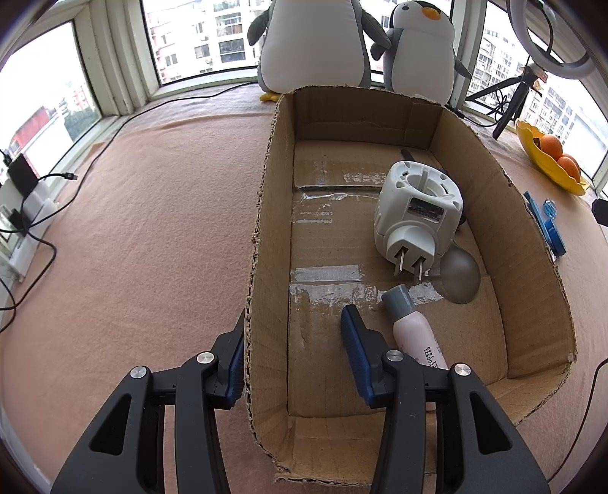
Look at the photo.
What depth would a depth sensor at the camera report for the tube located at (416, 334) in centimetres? 10.3cm
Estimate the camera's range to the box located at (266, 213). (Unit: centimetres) 10.3cm
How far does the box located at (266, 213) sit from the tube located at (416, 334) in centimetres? 9.5cm
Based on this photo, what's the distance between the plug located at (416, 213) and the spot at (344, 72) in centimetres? 28.6cm
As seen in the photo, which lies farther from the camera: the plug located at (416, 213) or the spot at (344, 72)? the spot at (344, 72)
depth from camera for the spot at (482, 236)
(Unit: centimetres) 14.8cm
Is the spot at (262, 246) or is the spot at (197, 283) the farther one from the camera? the spot at (197, 283)
